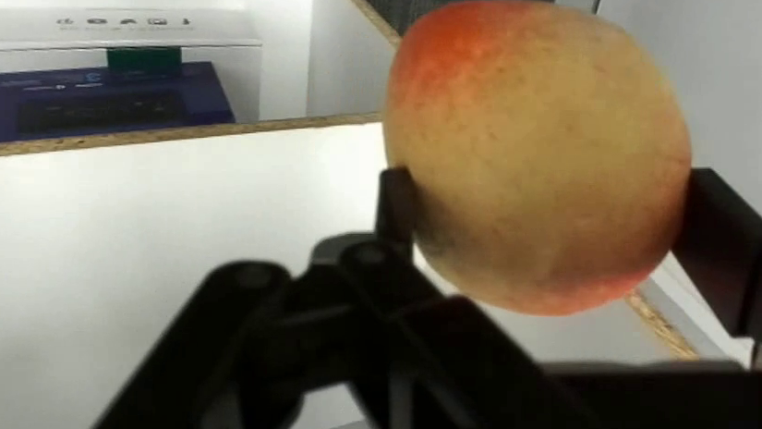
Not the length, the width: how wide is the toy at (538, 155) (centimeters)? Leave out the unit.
7.2
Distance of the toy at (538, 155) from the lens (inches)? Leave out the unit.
5.7
